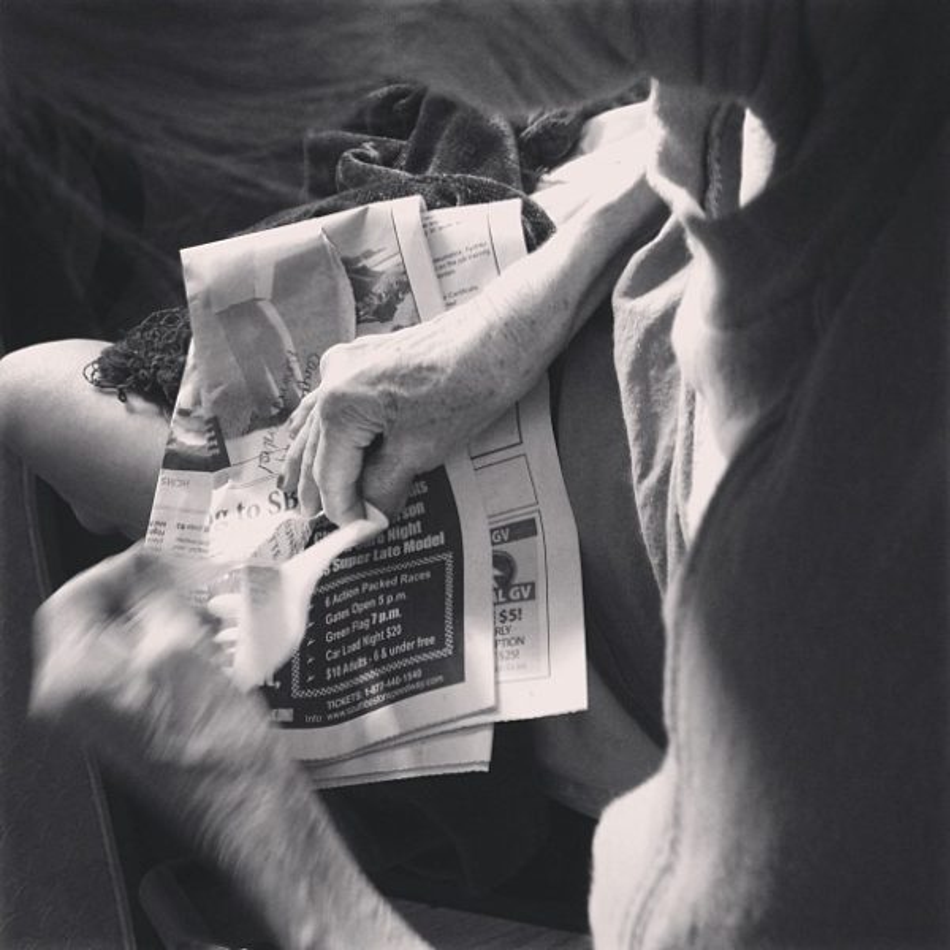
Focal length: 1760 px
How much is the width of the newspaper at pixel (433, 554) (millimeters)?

About 244 millimeters

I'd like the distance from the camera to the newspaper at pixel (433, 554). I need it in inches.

About 41.0 inches

